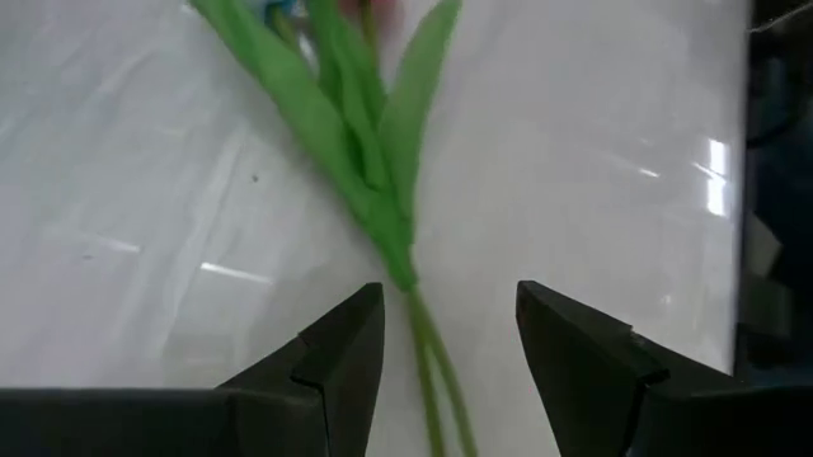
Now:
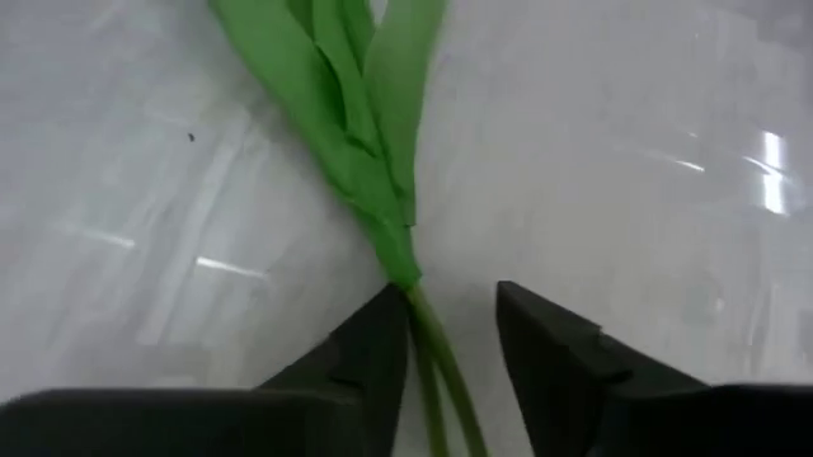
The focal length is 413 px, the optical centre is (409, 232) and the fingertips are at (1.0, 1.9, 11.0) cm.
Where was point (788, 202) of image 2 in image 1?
[727, 204]
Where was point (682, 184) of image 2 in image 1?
[639, 191]
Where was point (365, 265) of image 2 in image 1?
[369, 275]
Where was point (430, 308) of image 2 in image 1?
[427, 310]
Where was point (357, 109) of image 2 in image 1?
[374, 163]
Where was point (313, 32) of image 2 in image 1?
[342, 109]
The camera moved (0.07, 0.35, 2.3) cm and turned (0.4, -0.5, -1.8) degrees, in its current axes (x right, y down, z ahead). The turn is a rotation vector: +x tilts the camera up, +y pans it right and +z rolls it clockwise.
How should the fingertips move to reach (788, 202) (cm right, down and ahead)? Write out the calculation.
Match in image 1: (727, 204)
Lens distortion: small
With the camera's turn undone = (727, 204) rotated by (-0.4, 0.5, 1.8) degrees = (733, 217)
Shift in x = 733 - 788 = -55 px
Pixels from centre = 733 - 409 = 324 px
Depth = (focal length × move right - pixels from centre × move ahead) / shift = (413 × 0.07 - 324 × 2.3) / (-55) = (28.91 - 745.2) / (-55) = -716.29 / (-55) = 13.0 cm
Right of the camera ≈ 12.1 cm
Down from the camera ≈ -1.0 cm
Offset = (right, down, depth) - fingertips = (12.1, -1.0, 13.0) - (1.0, 1.9, 11.0) = (11.1, -2.9, 2.0) cm
Is that point where the fingertips would close? no
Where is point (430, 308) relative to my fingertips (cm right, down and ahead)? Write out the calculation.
Match in image 1: (427, 310)
Lens distortion: small
With the camera's turn undone = (427, 310) rotated by (-0.4, 0.5, 1.8) degrees = (428, 314)
Shift in y = 314 - 308 = 6 px, too small to triangulate
Estimated depth ≈ 10.1 cm
Right of the camera = (x - centre x) × depth / focal length = (430 - 409) × 10.1 / 413 = 0.5 cm
Down from the camera = (y - centre y) × depth / focal length = (308 - 232) × 10.1 / 413 = 1.9 cm
Offset = (right, down, depth) - fingertips = (0.5, 1.9, 10.1) - (1.0, 1.9, 11.0) = (-0.5, 0.0, -0.9) cm
Is that point where the fingertips would close? yes
